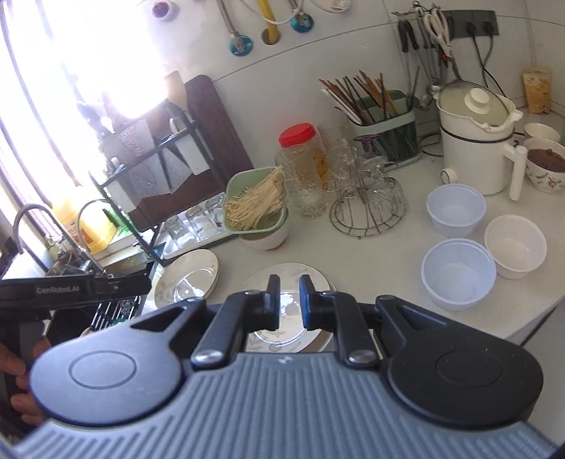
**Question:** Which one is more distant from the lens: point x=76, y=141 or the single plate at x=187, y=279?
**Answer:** Point x=76, y=141

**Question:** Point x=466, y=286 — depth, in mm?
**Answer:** 317 millimeters

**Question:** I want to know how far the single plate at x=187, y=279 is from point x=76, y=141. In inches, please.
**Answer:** 27.3 inches

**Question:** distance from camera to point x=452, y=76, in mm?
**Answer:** 471 millimeters

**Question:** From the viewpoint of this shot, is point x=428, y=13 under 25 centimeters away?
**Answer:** No

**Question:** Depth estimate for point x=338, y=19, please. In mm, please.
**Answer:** 488 millimeters

